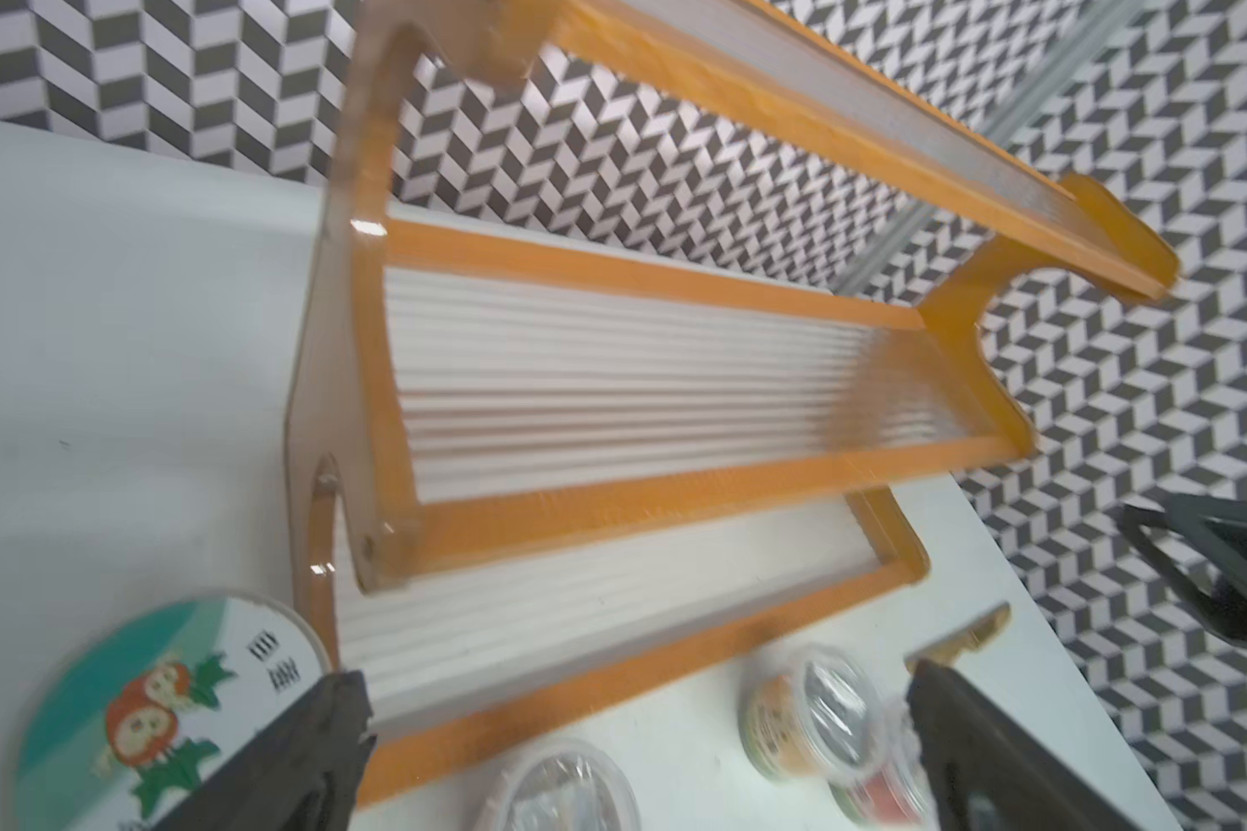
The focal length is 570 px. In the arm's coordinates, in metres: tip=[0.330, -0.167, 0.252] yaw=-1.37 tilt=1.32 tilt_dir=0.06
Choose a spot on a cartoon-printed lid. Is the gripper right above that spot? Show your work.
Cartoon-printed lid: at (161, 702)
Going straight down, the gripper lands: below the image
Offset right in the image ≈ -0.077 m
Offset up in the image ≈ 0.026 m
Image right, in the arm's axes = (cos(yaw), sin(yaw)) = (cos(-1.37), sin(-1.37)) = (0.199, -0.980)
Image up, in the arm's axes = (-sin(yaw), cos(yaw)) = (0.980, 0.199)
Move = offset right * image right + offset up * image up = -0.077 * (0.199, -0.980) + 0.026 * (0.980, 0.199) = (0.010, 0.081) m
Target = tip + move = (0.330, -0.167) + (0.010, 0.081) = (0.340, -0.086) m
Distance to move = sqrt(0.010^2 + 0.081^2) = 0.082 m
Lined up (within 0.02 m)? 0.082 >= 0.02, so no
